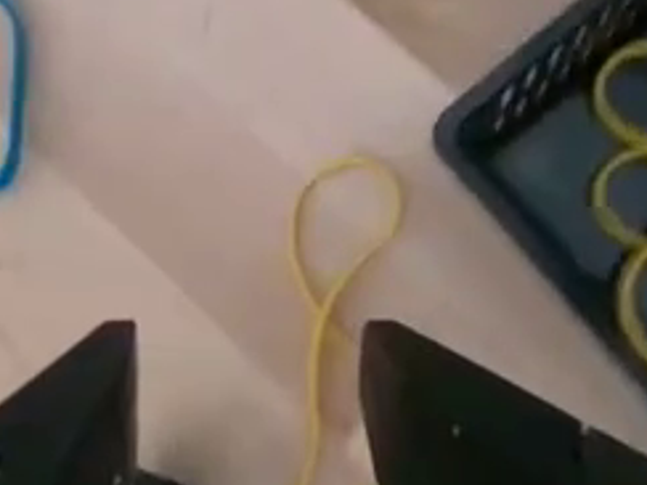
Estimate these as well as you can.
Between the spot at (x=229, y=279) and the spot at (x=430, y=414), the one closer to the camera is the spot at (x=430, y=414).
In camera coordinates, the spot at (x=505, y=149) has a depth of 24 cm.
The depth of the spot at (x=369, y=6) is 25 cm.
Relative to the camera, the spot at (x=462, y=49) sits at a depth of 25 cm.
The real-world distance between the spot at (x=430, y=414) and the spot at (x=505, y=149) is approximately 16 cm.
